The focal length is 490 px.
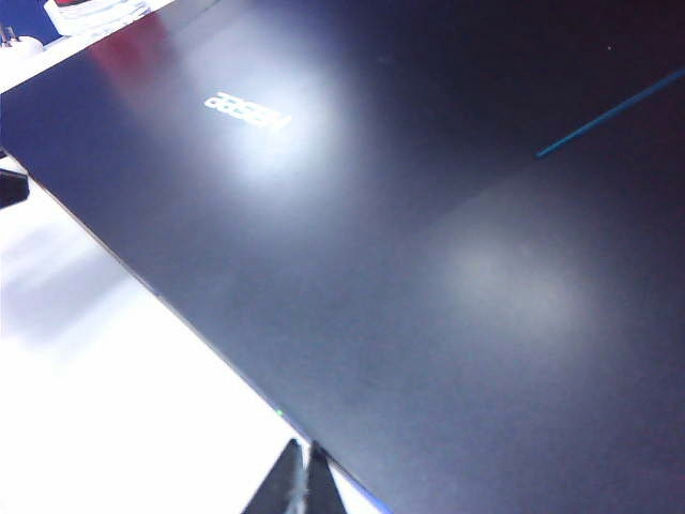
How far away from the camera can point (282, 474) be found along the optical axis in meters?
0.09

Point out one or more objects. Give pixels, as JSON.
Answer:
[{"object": "lid", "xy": [407, 246]}]

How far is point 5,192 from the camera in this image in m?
0.21

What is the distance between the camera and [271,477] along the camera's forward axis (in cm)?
8.5

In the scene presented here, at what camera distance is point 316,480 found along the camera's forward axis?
0.09 meters
